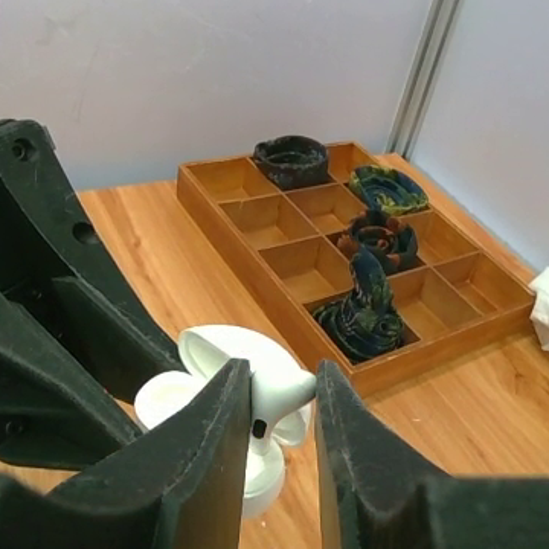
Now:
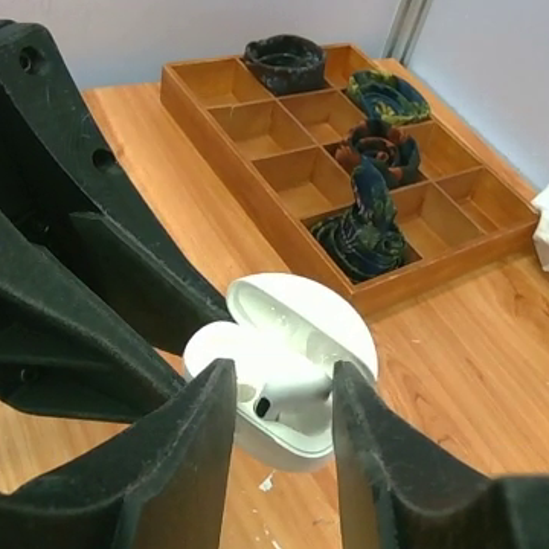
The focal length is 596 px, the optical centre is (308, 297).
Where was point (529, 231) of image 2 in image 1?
[526, 311]
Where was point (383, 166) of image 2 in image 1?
[381, 253]
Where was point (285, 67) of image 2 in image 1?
[291, 164]
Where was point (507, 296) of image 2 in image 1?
[507, 375]
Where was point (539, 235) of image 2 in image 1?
[535, 315]
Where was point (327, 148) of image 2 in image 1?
[329, 237]
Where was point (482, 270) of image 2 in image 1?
[482, 351]
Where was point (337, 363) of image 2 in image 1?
moved
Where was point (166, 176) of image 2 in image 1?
[180, 265]
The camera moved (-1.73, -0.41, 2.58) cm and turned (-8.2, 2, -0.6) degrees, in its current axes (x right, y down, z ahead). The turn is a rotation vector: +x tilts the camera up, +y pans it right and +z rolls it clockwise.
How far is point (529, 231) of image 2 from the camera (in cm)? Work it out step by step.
In image 1: (526, 311)
Lens distortion: small
Corrected for the turn = (526, 311) rotated by (8.2, -2, 0.6) degrees = (504, 228)
Parallax in x = 504 - 529 = -25 px
Pixels from centre = 504 - 308 = 196 px
Depth = (focal length · move right - pixels from centre · move ahead) / parallax = (596 · (-1.73) - 196 · 2.58) / (-25) = (-1031.08 - 505.68) / (-25) = -1536.76 / (-25) = 61.5 cm
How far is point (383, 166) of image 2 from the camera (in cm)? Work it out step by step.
In image 1: (381, 253)
Lens distortion: small
Corrected for the turn = (381, 253) rotated by (8.2, -2, 0.6) degrees = (362, 167)
Parallax in x = 362 - 383 = -21 px
Pixels from centre = 362 - 308 = 54 px
Depth = (focal length · move right - pixels from centre · move ahead) / parallax = (596 · (-1.73) - 54 · 2.58) / (-21) = (-1031.08 - 139.32) / (-21) = -1170.4 / (-21) = 55.7 cm
